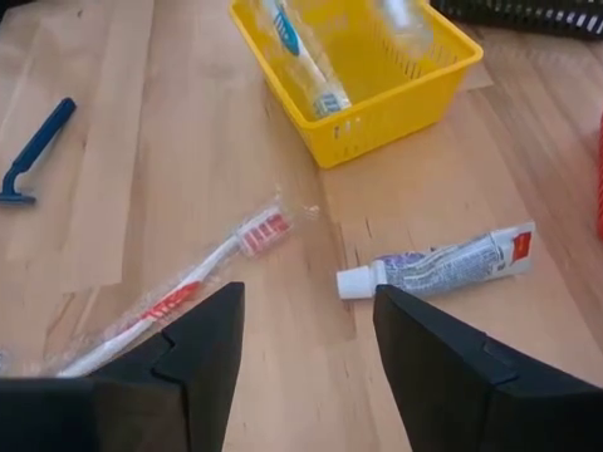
- If the red wrapped toothbrush at <189, 283> were knocked directly away from the white tube at <441, 266>, would it slide toward the right or left edge of the picture?
= left
- If the white tube at <441, 266> were knocked directly away from the red wrapped toothbrush at <189, 283>, would it slide toward the right or left edge of the picture?
= right
